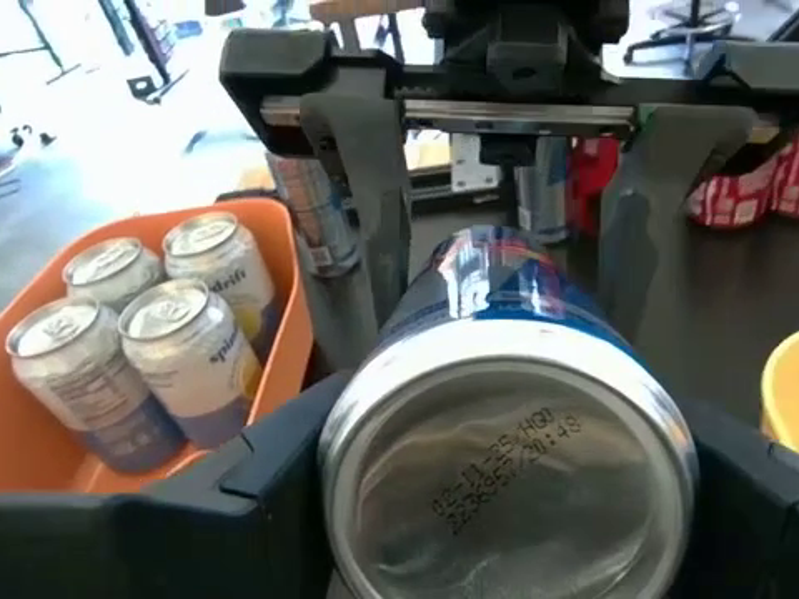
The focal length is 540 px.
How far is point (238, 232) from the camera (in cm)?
39.3
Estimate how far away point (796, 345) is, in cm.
23.5
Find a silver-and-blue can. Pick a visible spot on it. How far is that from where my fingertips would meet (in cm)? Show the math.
Where the fingertips would meet: at (488, 399), depth ≈ 11.0 cm
Silver-and-blue can: at (508, 450), depth ≈ 7.4 cm
Forward = object depth − fingertip depth = 7.4 − 11.0 = -3.6 cm
Right of the fingertips ≈ 0.0 cm
Down from the fingertips ≈ 0.1 cm
Distance = √(forward² + right² + down²) = √((-3.6)² + 0.0² + 0.1²) = 3.6 cm
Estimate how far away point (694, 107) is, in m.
0.153
